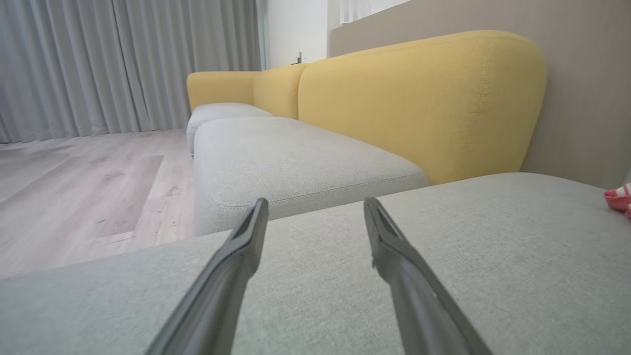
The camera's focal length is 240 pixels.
Can you tell how far the point at (99, 193) is from the camera?
A: 126.4 cm
B: 239.4 cm
C: 66.7 cm
D: 453.5 cm
A
How far is the point at (296, 327) from me, looking through this camera?
A: 49.4 cm
B: 28.0 cm
C: 15.9 cm
D: 9.0 cm
C
50 cm — is the yellow backrest at (418, 104) closer than that to the camera?
A: No
B: Yes
A
I'd like to know which is nearer the camera: the point at (472, 135) or the point at (391, 71).
A: the point at (472, 135)
B: the point at (391, 71)
A
Between the point at (543, 47) and the point at (475, 294), which is nearer the lens?
A: the point at (543, 47)
B: the point at (475, 294)
B
Length of the straight line joining the point at (296, 327) and the point at (543, 47)?
A: 156.0 cm
B: 94.8 cm
C: 256.9 cm
D: 423.0 cm
B
